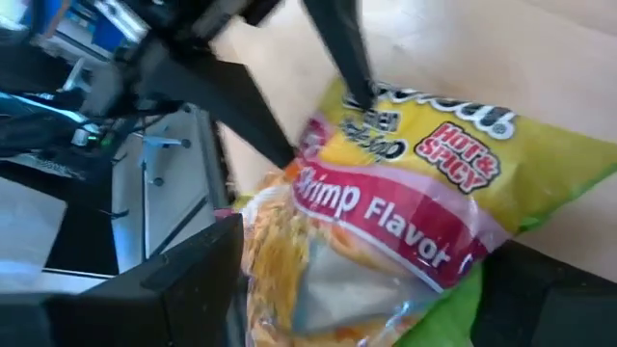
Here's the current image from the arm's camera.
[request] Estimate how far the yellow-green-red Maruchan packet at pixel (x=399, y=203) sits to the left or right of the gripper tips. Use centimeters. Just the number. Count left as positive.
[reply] -1.7
